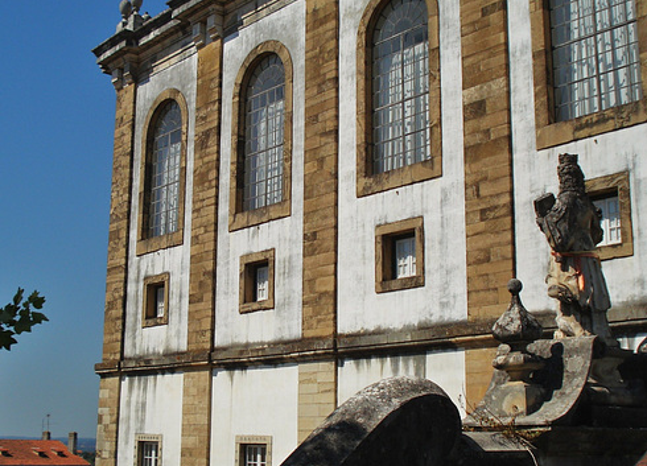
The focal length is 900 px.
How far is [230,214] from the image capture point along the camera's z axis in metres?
20.2

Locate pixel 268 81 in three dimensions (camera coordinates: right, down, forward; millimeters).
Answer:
(-1238, -3430, 20374)

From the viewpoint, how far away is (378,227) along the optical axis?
16.6 m

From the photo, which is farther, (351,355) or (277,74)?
(277,74)

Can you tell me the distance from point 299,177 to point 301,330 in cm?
318

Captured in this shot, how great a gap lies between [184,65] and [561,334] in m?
17.2

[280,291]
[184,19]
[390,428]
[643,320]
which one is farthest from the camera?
[184,19]

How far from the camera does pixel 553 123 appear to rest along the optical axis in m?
14.4

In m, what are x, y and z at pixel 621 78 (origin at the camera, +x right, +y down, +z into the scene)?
(4.52, -2.35, 13.93)

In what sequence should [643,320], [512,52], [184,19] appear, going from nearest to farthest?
[643,320] < [512,52] < [184,19]

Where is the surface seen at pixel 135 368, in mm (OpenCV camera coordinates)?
(-4629, 3347, 22120)

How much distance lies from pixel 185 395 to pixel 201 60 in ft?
26.7

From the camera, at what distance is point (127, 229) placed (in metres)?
23.5

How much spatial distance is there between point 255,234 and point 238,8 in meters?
5.73

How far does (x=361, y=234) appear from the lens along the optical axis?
16983 mm

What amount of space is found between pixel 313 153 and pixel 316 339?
380 cm

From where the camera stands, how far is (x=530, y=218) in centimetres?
1425

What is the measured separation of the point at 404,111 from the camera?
16998 millimetres

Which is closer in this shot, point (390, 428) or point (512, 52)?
point (390, 428)

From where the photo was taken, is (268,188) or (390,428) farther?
(268,188)

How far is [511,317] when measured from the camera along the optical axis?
6.82 meters

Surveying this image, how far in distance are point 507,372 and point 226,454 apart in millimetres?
13384

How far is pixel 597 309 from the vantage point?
742cm
